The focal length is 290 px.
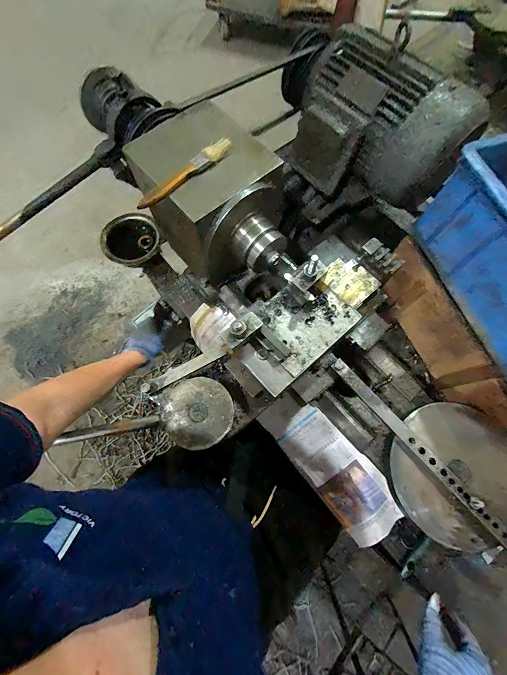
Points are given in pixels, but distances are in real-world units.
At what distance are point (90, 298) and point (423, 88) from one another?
4.915 feet

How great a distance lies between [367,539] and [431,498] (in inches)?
6.10

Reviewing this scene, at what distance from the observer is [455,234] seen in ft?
1.396

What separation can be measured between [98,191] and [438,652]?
1761mm

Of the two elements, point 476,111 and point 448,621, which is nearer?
point 448,621

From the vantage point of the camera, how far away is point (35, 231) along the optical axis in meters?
1.384

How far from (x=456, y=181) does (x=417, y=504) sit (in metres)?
0.447

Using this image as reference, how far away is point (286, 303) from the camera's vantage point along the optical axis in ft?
1.415

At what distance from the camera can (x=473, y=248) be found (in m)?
0.407

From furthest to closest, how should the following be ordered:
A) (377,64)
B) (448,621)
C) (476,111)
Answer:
(377,64)
(476,111)
(448,621)

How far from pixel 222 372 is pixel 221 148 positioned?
31.2cm

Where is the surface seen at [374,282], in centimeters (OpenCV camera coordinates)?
(20.4, -9.2, 48.8)

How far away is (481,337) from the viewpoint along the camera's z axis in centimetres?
44.1

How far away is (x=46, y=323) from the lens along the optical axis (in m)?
1.392

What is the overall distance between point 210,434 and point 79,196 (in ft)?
4.684

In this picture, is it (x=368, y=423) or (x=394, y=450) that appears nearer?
(x=394, y=450)

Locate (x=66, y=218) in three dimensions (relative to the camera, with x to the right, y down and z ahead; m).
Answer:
(-0.910, -0.577, 1.404)

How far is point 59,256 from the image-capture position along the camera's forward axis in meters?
1.526

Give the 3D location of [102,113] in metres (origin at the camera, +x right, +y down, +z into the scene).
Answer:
(-0.272, -0.404, 0.521)

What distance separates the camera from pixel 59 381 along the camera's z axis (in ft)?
1.348

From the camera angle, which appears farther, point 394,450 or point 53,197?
point 53,197

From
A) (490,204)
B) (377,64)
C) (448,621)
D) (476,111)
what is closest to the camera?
(490,204)

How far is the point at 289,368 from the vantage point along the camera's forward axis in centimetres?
40.0
